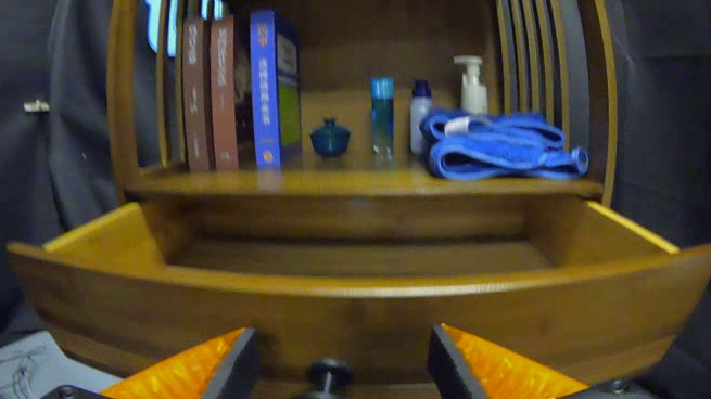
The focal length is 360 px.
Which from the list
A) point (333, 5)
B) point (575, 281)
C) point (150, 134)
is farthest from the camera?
point (150, 134)

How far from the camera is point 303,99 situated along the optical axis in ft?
2.122

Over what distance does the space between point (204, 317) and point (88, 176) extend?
1228 mm

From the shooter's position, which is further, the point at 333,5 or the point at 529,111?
the point at 333,5

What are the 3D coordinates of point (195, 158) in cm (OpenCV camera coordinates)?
(-24.0, -6.9, 49.4)

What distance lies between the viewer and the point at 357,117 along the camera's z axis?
0.646 metres

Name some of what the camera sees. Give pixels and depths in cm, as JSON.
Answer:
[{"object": "pulled-out curved wooden drawer", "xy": [360, 305], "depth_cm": 16.4}, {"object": "folded blue towel", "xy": [500, 147], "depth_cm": 34.5}, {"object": "worktop", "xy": [360, 183], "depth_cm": 36.1}]

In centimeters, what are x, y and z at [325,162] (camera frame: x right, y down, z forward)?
(-4.5, -6.4, 52.8)

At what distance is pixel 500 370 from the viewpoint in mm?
102

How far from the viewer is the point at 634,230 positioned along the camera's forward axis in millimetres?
229

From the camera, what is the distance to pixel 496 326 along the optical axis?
0.544 feet

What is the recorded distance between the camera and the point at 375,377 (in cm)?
17.8

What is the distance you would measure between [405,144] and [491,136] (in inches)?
11.25

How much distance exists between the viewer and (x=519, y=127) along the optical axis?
0.369m

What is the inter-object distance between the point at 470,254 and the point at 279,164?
30.7 centimetres

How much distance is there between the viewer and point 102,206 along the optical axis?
1052 mm

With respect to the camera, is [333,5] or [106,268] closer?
[106,268]

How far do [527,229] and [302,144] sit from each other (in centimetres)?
43.5
